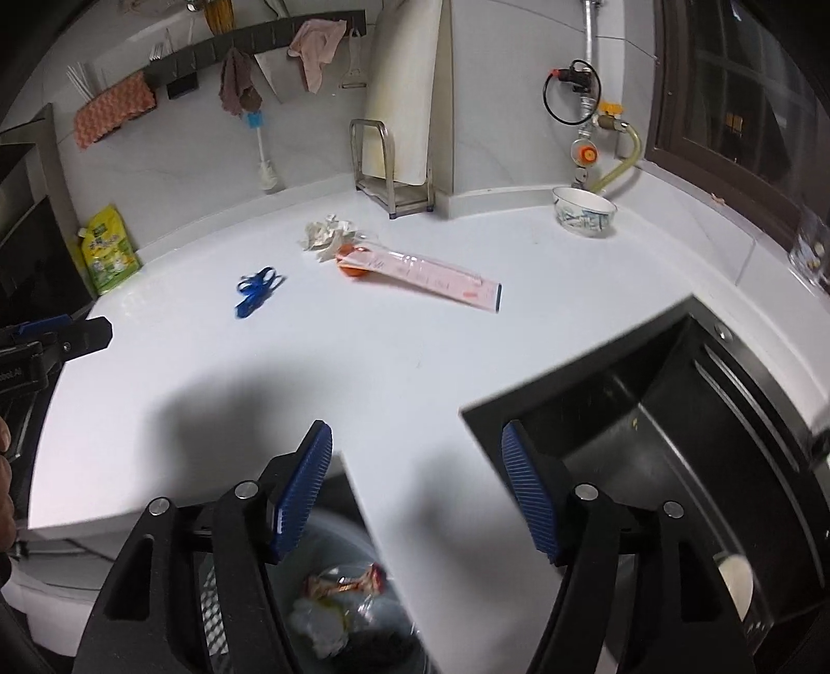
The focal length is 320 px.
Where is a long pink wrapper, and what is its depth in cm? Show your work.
Position in the image: (441, 277)
Edge pixels: (351, 251), (500, 297)
Apparent span = √((500 − 351)² + (297 − 251)²) = 156 px
Real span ≈ 17.8 cm
Depth = focal length × real span ÷ apparent span = 320 × 17.8 ÷ 156 = 36.5 cm
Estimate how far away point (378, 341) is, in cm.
30.0
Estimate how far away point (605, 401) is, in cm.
33.6
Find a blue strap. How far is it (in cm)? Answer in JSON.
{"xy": [254, 290], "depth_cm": 35.5}
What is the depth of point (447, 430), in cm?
23.4
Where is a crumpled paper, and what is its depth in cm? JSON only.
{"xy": [326, 236], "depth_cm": 40.2}
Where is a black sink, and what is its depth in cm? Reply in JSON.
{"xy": [674, 415], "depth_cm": 38.2}
